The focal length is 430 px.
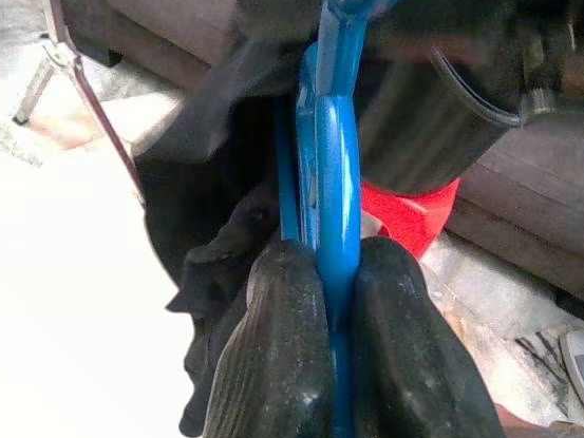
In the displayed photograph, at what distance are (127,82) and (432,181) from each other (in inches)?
38.43

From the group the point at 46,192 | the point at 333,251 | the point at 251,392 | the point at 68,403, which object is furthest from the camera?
the point at 46,192

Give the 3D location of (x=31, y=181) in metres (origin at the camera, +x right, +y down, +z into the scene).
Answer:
(-0.598, -0.087, 0.985)

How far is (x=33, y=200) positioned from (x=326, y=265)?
105.9cm

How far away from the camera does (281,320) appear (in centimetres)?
6.5

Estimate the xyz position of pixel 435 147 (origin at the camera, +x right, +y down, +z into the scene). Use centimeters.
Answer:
(18.5, -9.2, 54.8)

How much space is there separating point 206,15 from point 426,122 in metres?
0.623

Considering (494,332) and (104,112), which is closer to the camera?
(104,112)

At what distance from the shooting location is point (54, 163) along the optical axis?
3.362 feet

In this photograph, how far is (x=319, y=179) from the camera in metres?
0.083

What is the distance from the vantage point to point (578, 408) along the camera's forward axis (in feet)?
3.357

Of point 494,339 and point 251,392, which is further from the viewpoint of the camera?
point 494,339

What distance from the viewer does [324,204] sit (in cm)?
8.1

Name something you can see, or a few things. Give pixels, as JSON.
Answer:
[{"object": "blue hanger", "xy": [336, 169]}]

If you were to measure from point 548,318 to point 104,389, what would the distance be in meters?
1.137

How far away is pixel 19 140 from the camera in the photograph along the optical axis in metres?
1.037

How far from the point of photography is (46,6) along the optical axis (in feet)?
2.392

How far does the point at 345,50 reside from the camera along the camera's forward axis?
0.076 meters
